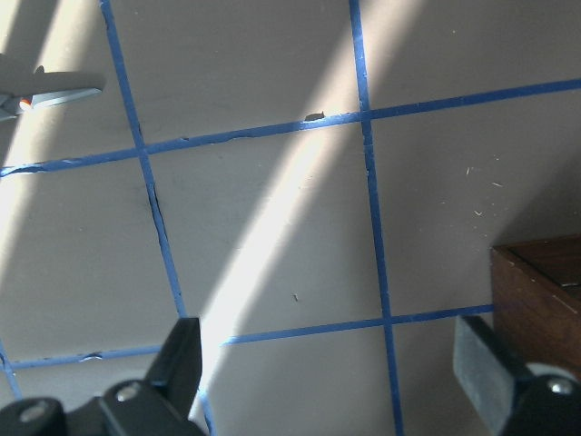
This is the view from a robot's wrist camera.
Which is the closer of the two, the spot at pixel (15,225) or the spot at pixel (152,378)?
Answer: spot at pixel (152,378)
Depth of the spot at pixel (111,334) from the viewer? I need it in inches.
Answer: 20.0
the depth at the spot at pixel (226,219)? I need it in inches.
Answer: 18.3
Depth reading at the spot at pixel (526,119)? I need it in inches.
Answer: 16.8
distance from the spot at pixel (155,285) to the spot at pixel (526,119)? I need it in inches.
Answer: 17.2
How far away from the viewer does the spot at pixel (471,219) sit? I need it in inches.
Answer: 18.0
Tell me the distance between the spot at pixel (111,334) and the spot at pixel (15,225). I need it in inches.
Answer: 6.5
